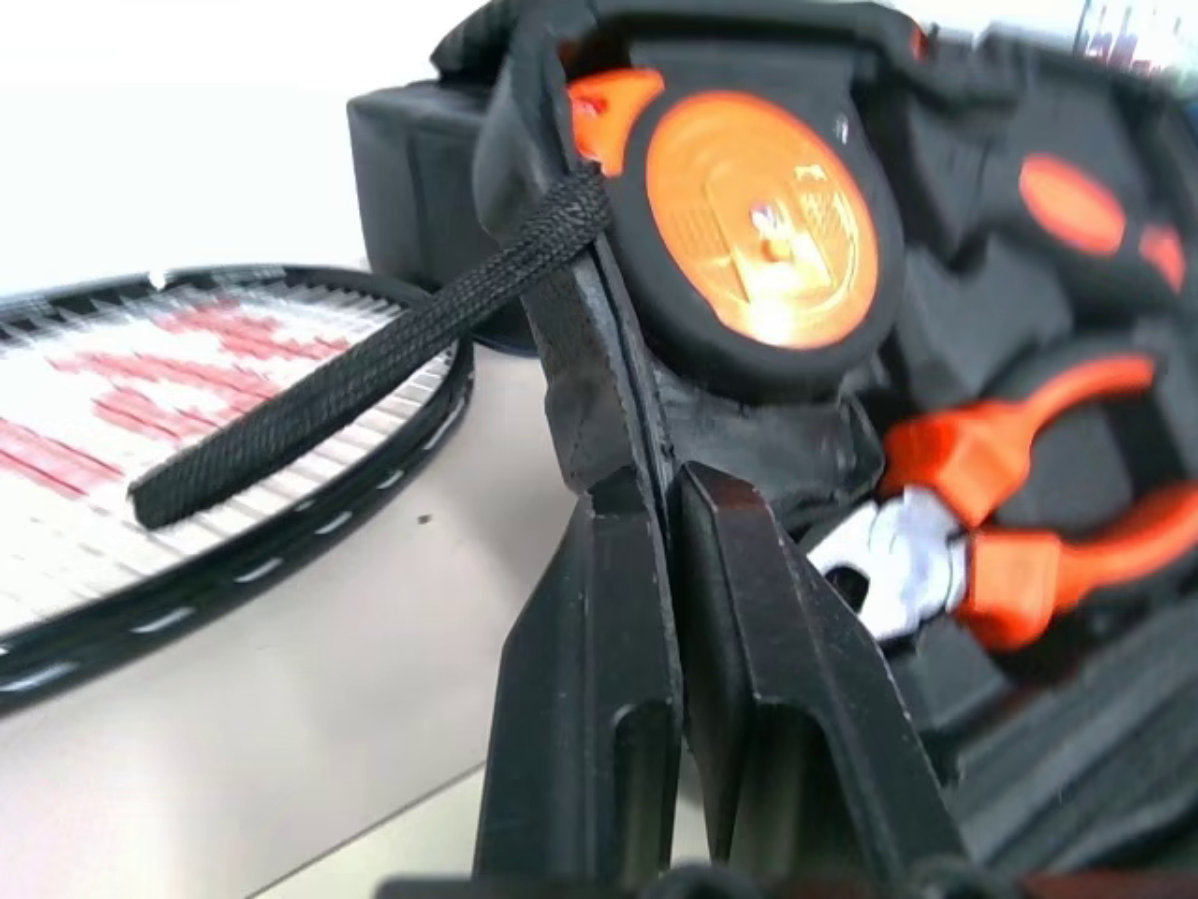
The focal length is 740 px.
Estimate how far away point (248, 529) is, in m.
0.203
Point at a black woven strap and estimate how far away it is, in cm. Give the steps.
Pixel: (281, 429)
Edge pixels: (142, 523), (605, 195)
Size in the image = sqrt((605 - 142)**2 + (523 - 195)**2) = 567 px
True size ~ 7.2 cm
Depth = focal length * true size / size in the image = 740 * 7.2 / 567 = 9.4 cm
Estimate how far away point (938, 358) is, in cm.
14.0
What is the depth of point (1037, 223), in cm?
15.2
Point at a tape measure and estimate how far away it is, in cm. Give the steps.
Pixel: (759, 233)
Edge pixels: (701, 81), (814, 391)
Size in the image = sqrt((814 - 701)**2 + (391 - 81)**2) = 330 px
True size ~ 5.5 cm
Depth = focal length * true size / size in the image = 740 * 5.5 / 330 = 12.3 cm
